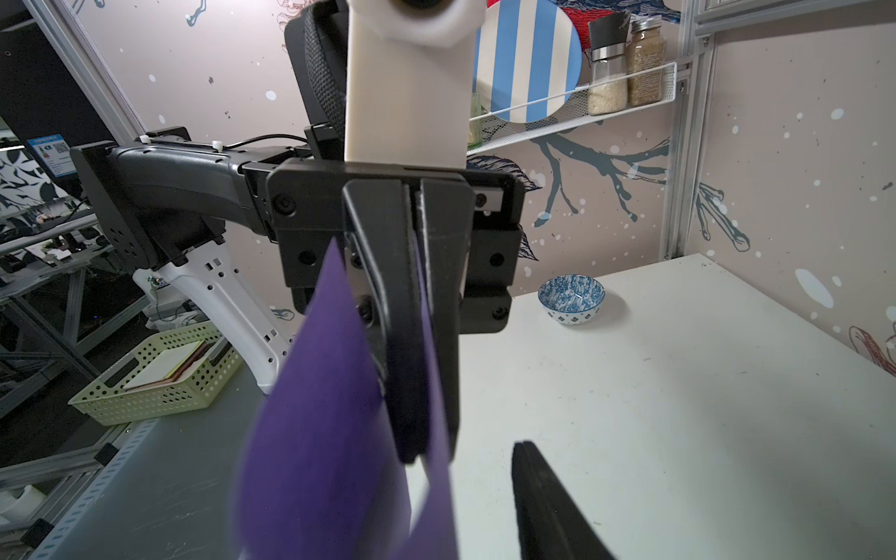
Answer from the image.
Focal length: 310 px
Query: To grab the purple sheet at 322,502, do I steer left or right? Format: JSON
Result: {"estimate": "left"}
